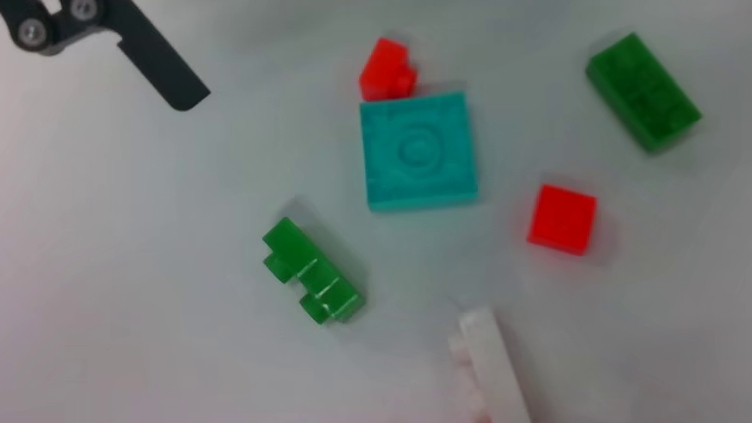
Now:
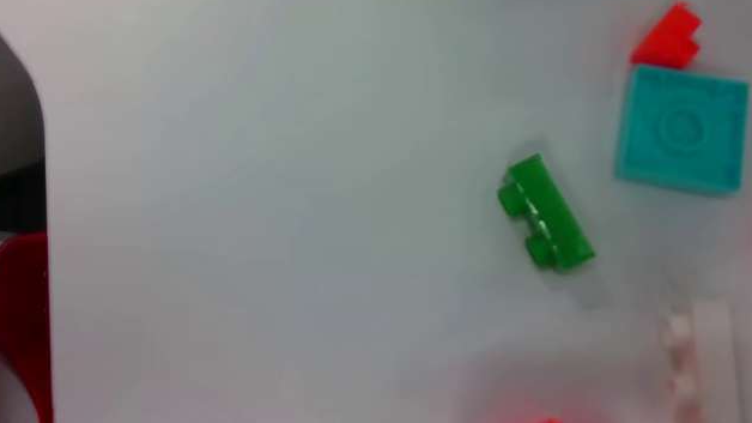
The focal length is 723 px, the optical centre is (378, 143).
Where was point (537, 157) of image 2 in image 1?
[286, 220]
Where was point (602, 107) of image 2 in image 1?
[348, 150]
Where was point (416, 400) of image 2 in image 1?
out of view
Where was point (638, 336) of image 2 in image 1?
[429, 361]
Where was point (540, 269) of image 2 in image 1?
[323, 324]
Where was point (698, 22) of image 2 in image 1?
[405, 49]
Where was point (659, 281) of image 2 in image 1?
[436, 301]
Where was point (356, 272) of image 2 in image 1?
[145, 384]
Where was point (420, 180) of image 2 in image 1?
[192, 272]
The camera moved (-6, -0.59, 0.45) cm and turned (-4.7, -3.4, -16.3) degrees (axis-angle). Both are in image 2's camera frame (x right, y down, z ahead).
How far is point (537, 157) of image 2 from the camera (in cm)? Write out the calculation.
Same point in image 1: (286, 220)
Lens distortion: small
Corrected for the turn = (286, 220) rotated by (4.7, 3.4, 16.3) degrees = (320, 138)
Shift in x = 320 − 537 = -217 px
Pixels from centre = 320 − 378 = -58 px
Depth = (focal length × move right − pixels from centre × move ahead) ÷ shift = (723 × (-6) − (-58) × 0.45) ÷ (-217) = (-4338 − (-26.1)) ÷ (-217) = -4311.9 ÷ (-217) = 19.9 cm
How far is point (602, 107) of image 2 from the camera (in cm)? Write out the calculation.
Same point in image 1: (348, 150)
Lens distortion: small
Corrected for the turn = (348, 150) rotated by (4.7, 3.4, 16.3) degrees = (398, 89)
Shift in x = 398 − 602 = -204 px
Pixels from centre = 398 − 378 = 20 px
Depth = (focal length × move right − pixels from centre × move ahead) ÷ shift = (723 × (-6) − 20 × 0.45) ÷ (-204) = (-4338 − 9) ÷ (-204) = -4347 ÷ (-204) = 21.3 cm
